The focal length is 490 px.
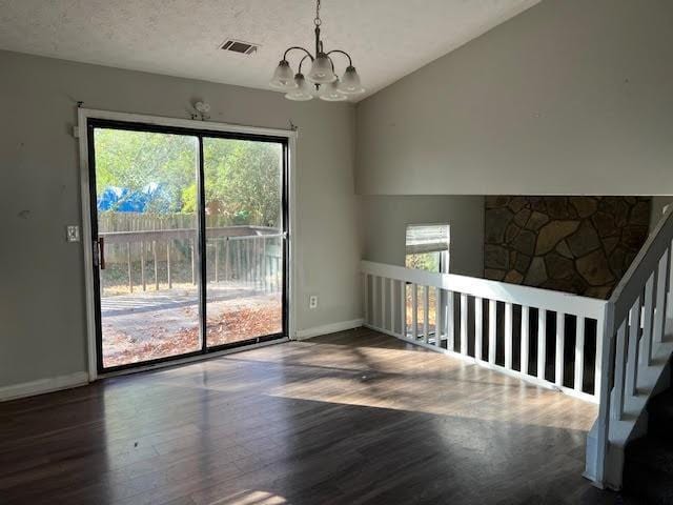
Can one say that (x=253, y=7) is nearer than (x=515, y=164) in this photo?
Yes

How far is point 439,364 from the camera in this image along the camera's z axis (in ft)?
13.8

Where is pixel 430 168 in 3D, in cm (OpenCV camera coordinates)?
(83, -74, 436)

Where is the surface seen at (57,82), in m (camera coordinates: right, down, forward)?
(-2.00, -1.22, 3.53)

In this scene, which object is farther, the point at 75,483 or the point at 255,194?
the point at 255,194

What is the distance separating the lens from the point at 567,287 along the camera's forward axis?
19.9ft

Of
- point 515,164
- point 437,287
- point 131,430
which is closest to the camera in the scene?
point 131,430

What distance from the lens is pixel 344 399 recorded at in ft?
11.5

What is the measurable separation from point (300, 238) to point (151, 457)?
8.42ft

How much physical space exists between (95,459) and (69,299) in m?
1.41

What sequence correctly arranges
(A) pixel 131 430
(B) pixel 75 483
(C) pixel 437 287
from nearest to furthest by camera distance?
(B) pixel 75 483 < (A) pixel 131 430 < (C) pixel 437 287

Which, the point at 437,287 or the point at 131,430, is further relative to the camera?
the point at 437,287

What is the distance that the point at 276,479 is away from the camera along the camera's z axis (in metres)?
2.51

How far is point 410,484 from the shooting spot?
8.06ft

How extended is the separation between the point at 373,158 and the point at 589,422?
3.01 metres

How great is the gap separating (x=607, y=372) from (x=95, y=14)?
3.47 metres

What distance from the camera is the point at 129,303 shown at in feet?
13.2

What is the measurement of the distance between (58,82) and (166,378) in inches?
92.0

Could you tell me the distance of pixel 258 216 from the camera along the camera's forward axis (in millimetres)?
4625

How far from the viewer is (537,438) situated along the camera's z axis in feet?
9.53

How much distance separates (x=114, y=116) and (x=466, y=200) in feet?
14.4

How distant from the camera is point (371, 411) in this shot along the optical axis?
3289 millimetres

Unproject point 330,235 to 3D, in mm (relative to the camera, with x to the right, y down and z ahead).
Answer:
(-60, -179, 5082)
